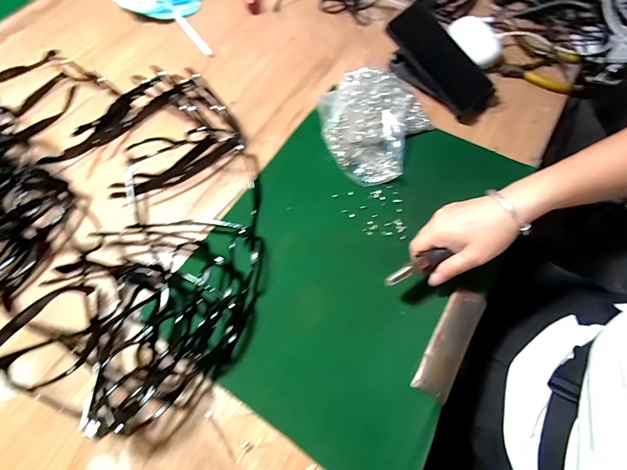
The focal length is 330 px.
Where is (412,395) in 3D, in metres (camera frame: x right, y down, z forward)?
(0.098, 0.158, 0.318)

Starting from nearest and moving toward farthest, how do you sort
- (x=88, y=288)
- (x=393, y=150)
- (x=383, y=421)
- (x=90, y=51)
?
(x=383, y=421)
(x=88, y=288)
(x=393, y=150)
(x=90, y=51)

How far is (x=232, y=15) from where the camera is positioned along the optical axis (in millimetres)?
598

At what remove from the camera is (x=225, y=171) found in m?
0.45

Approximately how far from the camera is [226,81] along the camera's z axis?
0.52 m

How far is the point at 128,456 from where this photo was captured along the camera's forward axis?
31.4cm

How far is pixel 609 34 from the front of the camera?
1.678 ft

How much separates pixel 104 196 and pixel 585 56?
72.5 centimetres

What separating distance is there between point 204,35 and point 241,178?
30.6 centimetres

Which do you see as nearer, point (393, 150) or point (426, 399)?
point (426, 399)

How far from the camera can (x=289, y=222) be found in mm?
403

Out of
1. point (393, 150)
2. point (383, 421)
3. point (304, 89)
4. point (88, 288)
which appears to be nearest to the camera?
point (383, 421)

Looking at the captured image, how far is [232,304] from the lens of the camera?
0.36 meters

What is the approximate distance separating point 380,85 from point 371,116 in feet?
0.16

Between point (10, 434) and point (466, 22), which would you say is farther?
point (466, 22)

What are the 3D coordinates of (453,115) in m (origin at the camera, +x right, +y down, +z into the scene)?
(0.201, -0.171, 0.460)

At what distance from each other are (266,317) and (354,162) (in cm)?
23.0

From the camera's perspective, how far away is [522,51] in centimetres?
50.5

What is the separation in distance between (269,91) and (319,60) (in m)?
0.10

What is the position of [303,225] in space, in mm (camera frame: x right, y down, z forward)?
(-12, -12, 399)

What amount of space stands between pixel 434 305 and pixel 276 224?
207 millimetres

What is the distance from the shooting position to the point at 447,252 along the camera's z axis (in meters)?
0.32

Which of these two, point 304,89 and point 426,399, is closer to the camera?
point 426,399
